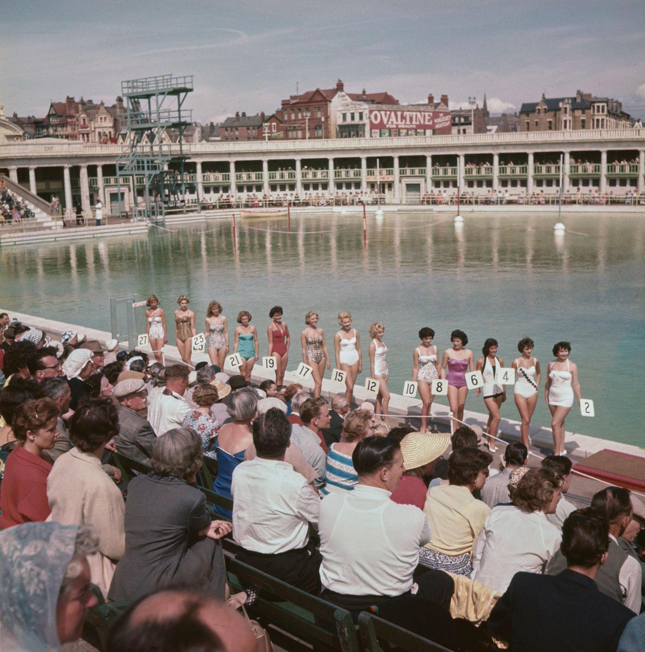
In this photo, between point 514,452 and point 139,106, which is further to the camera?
point 139,106

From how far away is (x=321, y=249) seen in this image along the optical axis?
44688 mm

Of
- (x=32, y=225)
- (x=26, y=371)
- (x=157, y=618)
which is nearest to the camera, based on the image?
(x=157, y=618)

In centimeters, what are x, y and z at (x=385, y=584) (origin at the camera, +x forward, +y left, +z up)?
(437, -38, -155)

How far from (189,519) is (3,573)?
2.61 m

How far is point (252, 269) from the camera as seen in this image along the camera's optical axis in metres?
36.2

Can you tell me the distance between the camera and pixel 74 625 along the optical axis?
192cm

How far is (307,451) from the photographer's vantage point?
6.59 m

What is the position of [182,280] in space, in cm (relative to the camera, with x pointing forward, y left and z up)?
(3331, 640, 209)

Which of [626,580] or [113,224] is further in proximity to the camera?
[113,224]

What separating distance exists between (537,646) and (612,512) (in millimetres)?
2019

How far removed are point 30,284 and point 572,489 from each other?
29401 mm

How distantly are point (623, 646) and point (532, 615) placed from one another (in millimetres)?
508

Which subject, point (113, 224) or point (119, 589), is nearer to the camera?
point (119, 589)

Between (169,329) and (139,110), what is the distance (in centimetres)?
5302

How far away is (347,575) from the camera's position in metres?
4.43

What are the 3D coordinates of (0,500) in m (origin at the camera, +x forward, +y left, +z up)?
(5.30, 2.34, -1.27)

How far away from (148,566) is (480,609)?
2.03 metres

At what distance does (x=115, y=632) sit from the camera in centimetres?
187

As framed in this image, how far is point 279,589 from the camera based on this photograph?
430 cm

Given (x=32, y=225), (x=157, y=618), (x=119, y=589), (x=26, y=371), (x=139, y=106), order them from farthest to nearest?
(x=139, y=106)
(x=32, y=225)
(x=26, y=371)
(x=119, y=589)
(x=157, y=618)

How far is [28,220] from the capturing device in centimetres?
5844

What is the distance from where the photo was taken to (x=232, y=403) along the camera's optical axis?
651 centimetres
